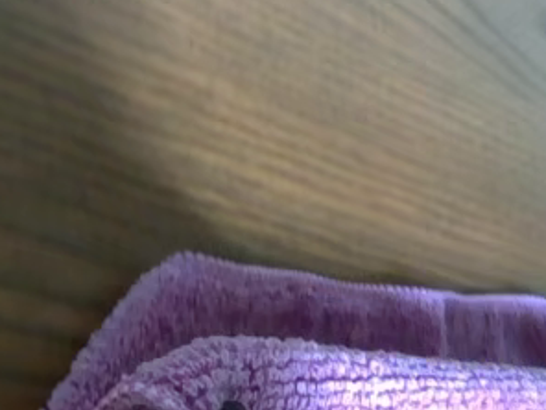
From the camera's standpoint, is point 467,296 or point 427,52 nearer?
point 467,296

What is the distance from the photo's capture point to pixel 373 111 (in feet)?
0.78

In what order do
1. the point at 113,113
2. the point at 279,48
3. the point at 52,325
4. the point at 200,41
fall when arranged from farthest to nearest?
the point at 279,48 → the point at 200,41 → the point at 113,113 → the point at 52,325

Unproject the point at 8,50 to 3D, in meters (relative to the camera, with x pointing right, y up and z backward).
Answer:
(-0.066, 0.039, -0.143)

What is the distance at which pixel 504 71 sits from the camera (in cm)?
31.3

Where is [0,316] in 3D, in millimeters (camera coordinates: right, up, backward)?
(-62, -25, -129)

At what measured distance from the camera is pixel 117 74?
6.42 inches

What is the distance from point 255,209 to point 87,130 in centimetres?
5.9

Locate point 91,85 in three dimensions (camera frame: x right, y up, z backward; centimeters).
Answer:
(-4.9, 3.2, -15.7)

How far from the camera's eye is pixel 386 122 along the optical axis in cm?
24.1

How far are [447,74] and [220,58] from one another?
128 mm

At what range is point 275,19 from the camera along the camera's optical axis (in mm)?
211

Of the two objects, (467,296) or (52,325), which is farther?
(467,296)

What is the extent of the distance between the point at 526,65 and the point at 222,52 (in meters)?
0.20

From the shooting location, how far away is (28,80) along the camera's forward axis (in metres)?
0.14

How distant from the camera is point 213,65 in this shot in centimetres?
18.7

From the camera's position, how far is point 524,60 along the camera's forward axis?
1.086ft

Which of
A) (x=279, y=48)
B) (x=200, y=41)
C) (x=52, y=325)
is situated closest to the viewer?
(x=52, y=325)

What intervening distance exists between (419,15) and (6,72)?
0.19 m

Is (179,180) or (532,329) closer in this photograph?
(179,180)

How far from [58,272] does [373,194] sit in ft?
0.41

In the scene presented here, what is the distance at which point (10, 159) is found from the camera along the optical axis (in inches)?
5.43

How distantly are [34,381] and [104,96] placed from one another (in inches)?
2.98
